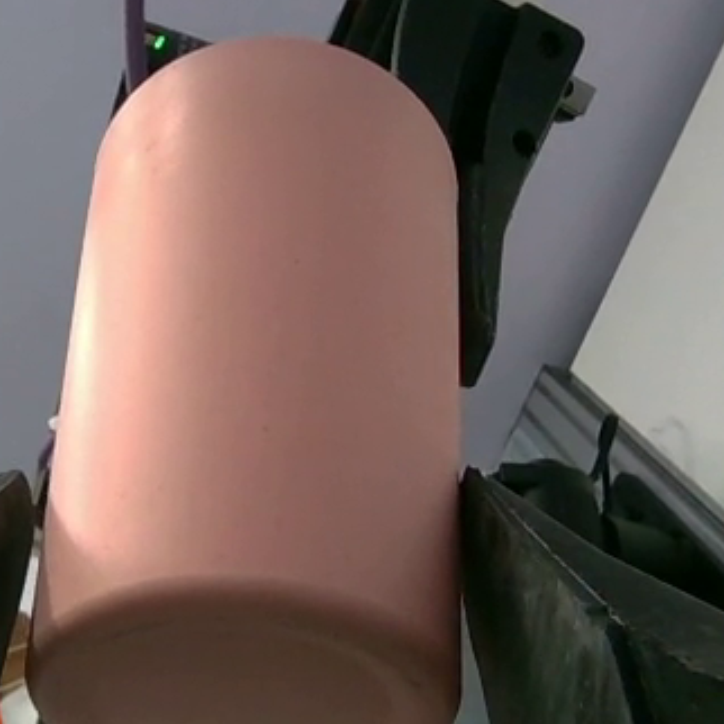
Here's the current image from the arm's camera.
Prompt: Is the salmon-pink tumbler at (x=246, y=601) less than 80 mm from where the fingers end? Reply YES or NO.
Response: YES.

